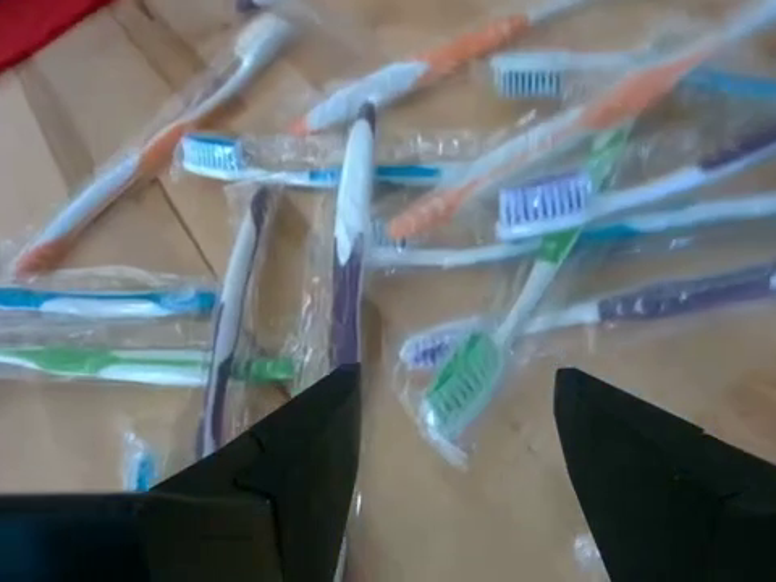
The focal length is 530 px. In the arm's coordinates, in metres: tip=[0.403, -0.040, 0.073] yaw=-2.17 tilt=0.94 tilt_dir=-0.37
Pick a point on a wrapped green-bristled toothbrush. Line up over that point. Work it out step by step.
Wrapped green-bristled toothbrush: at (480, 348)
Spot straight below the gripper: (506, 456)
Gap right in the picture ≈ -0.001 m
Gap up in the picture ≈ 0.027 m
Picture right, in the arm's axes = (cos(yaw), sin(yaw)) = (cos(-2.17), sin(-2.17)) = (-0.564, -0.826)
Picture up, in the arm's axes = (-sin(yaw), cos(yaw)) = (0.826, -0.564)
Move = gap right · picture right + gap up · picture up = -0.001 · (-0.564, -0.826) + 0.027 · (0.826, -0.564) = (0.023, -0.014) m
Target = tip + move = (0.403, -0.040) + (0.023, -0.014) = (0.426, -0.054) m
Length of the move = √(0.023² + (-0.014)²) = 0.027 m
Lined up before moving (within 0.02 m)? 0.027 ≥ 0.02, so no
